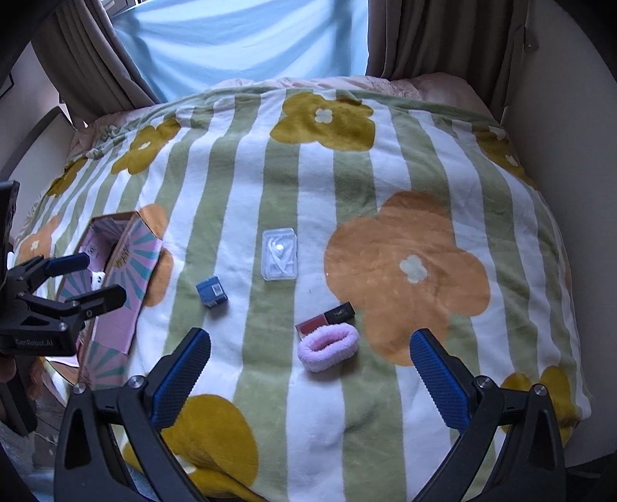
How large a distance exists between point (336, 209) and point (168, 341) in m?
0.36

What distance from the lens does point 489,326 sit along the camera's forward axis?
273mm

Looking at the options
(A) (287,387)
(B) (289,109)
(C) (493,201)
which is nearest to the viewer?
(A) (287,387)

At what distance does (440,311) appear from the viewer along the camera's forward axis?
30.0 cm

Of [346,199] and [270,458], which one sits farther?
[346,199]

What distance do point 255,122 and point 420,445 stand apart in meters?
0.72

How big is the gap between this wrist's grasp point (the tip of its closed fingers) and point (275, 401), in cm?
18.2

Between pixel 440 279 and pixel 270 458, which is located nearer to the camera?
pixel 270 458

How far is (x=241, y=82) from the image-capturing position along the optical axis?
1.926ft

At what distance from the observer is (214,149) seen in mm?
462

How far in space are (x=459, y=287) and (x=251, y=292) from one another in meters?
0.33

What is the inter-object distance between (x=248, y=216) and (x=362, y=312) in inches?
10.08

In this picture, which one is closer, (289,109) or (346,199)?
(346,199)

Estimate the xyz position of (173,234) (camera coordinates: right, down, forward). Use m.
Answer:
(-0.271, -0.057, 0.415)

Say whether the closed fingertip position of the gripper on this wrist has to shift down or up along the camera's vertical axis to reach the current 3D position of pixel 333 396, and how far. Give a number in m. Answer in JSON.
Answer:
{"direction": "down", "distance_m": 0.122}

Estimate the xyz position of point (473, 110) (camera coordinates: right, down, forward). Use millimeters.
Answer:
(509, -468, 479)

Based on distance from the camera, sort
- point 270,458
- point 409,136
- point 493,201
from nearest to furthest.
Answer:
point 270,458 < point 493,201 < point 409,136

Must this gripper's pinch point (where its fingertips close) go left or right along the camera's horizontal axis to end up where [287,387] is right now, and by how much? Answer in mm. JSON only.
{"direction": "left", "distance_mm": 27}

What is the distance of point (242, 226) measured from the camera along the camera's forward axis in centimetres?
40.6

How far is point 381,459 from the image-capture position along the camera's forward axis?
7.65 inches

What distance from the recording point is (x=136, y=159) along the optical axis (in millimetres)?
501

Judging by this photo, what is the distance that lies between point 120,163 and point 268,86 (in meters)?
0.52

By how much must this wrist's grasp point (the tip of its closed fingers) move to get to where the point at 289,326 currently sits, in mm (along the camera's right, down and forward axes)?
(-29, 54, 198)

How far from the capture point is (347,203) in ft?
1.30

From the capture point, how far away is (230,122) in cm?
53.7

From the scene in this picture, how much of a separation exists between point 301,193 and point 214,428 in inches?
15.53

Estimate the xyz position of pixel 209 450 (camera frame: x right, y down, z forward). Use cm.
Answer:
(-11.9, 22.4, 19.6)
